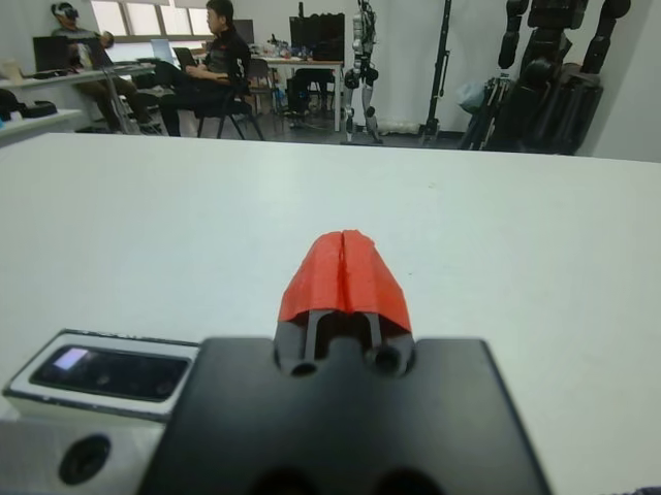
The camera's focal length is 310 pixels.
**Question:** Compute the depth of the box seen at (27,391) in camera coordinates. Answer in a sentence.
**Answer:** From the viewpoint of this photo, the box seen at (27,391) is 0.16 m away.

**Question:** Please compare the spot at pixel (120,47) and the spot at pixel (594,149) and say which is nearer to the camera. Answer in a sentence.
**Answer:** Of the two, the spot at pixel (120,47) and the spot at pixel (594,149), the one nearest the camera is the spot at pixel (594,149).

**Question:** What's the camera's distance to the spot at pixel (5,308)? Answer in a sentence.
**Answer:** From the look of it, the spot at pixel (5,308) is 0.24 m from the camera.

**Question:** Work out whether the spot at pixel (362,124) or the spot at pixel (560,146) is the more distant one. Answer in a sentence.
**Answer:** Between the spot at pixel (362,124) and the spot at pixel (560,146), the greater distance from the camera belongs to the spot at pixel (362,124).

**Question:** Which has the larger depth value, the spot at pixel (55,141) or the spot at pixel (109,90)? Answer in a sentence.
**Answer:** Comparing the spot at pixel (55,141) with the spot at pixel (109,90), the object at greater depth is the spot at pixel (109,90).

